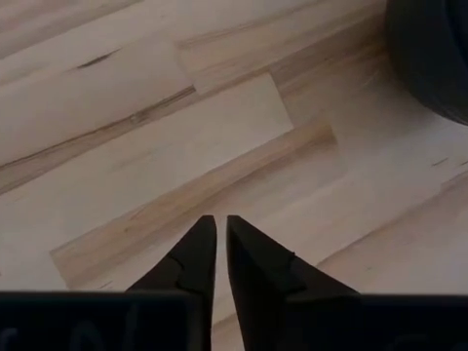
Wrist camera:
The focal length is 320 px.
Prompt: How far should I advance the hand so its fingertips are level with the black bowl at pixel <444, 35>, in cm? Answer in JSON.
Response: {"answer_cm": 6.6}

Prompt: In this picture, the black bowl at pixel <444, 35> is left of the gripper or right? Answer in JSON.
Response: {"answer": "right"}

